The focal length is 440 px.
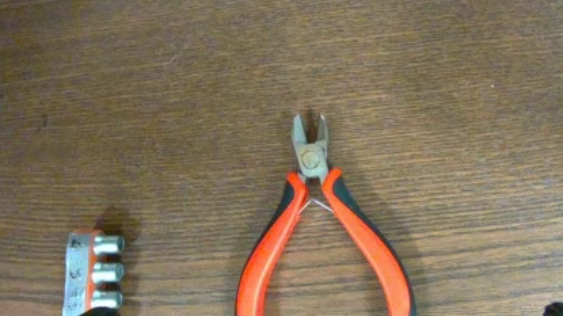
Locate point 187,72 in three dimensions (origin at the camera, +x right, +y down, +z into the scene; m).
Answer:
(-0.045, -0.042, 0.227)

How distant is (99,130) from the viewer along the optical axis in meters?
0.233

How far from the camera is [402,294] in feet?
0.561

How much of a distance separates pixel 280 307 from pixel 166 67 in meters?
0.130

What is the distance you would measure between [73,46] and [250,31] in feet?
0.315

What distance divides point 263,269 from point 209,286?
1.32 inches

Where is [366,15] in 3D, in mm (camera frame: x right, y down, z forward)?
(41, -68, 209)

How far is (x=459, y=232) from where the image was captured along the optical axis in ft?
0.595

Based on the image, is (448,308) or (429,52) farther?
(429,52)

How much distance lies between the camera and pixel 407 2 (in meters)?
0.205

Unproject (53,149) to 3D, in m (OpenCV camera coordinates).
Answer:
(-0.115, -0.004, 0.238)

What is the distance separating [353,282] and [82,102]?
0.538 feet

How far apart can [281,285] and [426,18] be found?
14.0cm

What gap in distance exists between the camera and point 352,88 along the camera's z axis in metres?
0.204

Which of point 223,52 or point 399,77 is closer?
point 399,77

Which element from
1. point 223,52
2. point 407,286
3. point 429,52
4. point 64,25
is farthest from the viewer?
point 64,25

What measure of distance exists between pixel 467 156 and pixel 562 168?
0.131 ft

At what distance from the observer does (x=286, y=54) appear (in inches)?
8.48

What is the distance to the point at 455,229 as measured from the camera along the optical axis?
18.2cm

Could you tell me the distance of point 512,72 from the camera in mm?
187

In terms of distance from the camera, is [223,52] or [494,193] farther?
[223,52]

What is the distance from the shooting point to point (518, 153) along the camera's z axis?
18.0 cm

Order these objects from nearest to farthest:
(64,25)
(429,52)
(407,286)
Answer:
(407,286)
(429,52)
(64,25)
